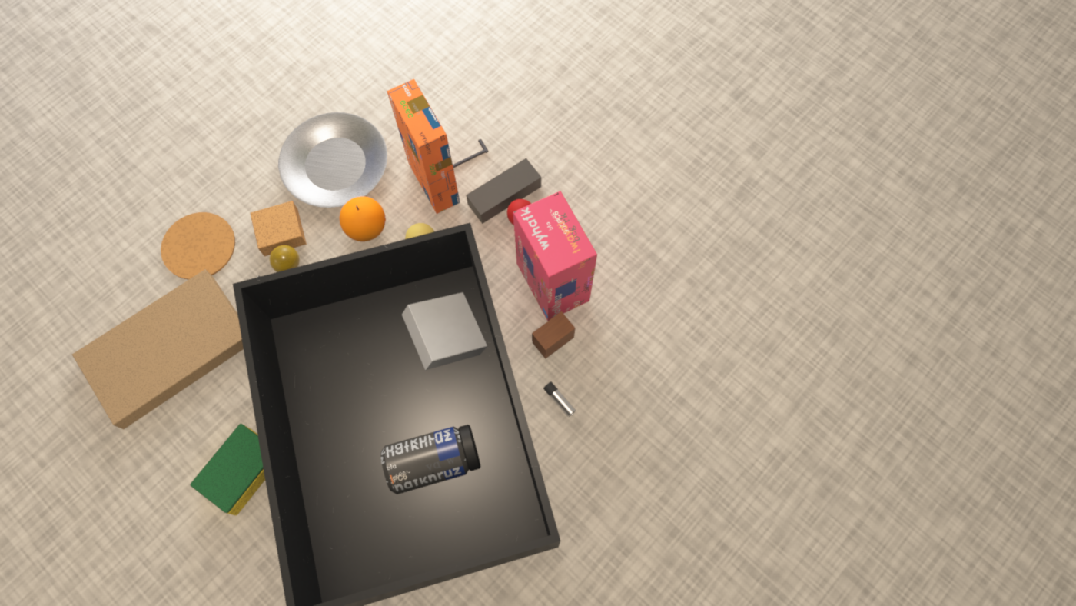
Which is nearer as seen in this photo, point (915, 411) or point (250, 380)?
point (250, 380)

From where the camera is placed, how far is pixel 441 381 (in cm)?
106.3

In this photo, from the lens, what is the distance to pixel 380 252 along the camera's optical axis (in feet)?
3.281

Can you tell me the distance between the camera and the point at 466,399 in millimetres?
1054

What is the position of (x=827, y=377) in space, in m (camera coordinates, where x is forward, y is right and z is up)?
(1.067, 0.383, -0.099)

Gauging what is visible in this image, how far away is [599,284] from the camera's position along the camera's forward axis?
1113 millimetres

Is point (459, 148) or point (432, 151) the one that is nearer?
point (432, 151)

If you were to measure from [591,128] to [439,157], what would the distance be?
11.05 inches

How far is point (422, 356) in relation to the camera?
1.015 meters

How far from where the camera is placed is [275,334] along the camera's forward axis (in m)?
1.086

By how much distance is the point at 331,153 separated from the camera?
3.873ft

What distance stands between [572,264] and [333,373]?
362mm

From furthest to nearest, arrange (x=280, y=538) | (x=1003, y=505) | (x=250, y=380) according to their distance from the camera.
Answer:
(x=1003, y=505) → (x=250, y=380) → (x=280, y=538)

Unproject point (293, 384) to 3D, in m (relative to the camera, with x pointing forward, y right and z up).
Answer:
(1.062, -0.323, -0.107)

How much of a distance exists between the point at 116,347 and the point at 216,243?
19.0cm

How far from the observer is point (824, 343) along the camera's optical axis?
1.083 meters

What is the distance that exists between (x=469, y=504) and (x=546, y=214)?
14.65 inches

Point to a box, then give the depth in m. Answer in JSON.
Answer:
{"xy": [554, 254], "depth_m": 0.953}
